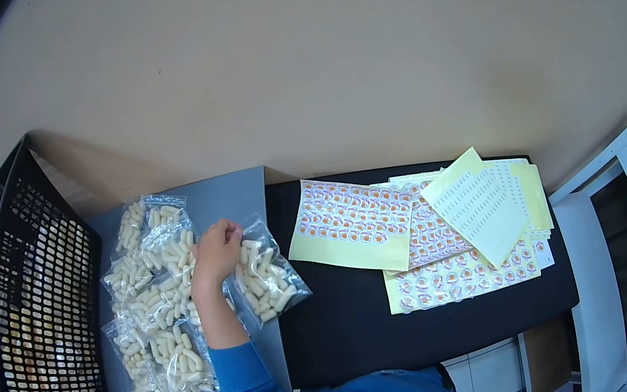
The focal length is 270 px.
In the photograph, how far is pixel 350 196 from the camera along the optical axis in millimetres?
495

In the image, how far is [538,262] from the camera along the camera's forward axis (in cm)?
38.8

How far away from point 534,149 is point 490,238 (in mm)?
320

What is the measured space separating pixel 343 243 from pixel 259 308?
18.7 centimetres

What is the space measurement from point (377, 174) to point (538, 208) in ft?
1.26

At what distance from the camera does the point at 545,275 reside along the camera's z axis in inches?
14.61

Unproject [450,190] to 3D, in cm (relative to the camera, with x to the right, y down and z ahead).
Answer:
(26.4, -1.5, 47.4)

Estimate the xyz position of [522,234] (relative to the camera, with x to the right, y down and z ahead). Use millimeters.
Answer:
(425, 70, 423)

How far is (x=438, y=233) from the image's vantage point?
1.479ft

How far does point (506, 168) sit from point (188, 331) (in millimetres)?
705

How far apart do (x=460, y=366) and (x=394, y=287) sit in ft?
3.47

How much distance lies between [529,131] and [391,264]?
1.598 feet

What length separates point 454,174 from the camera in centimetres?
48.2

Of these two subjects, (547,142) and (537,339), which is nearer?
(547,142)

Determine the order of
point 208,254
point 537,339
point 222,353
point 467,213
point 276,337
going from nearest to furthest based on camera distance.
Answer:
1. point 222,353
2. point 208,254
3. point 276,337
4. point 467,213
5. point 537,339

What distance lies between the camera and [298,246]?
0.48 m

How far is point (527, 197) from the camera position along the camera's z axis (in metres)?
0.46

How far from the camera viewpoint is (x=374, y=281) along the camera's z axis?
43.0 cm

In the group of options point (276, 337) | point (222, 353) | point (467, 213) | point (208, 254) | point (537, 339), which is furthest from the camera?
point (537, 339)

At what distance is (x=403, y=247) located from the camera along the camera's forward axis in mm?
433

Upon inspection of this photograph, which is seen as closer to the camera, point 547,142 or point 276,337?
point 276,337

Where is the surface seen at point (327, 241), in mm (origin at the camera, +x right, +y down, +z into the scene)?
(24, 81, 474)

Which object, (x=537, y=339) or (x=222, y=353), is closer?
(x=222, y=353)
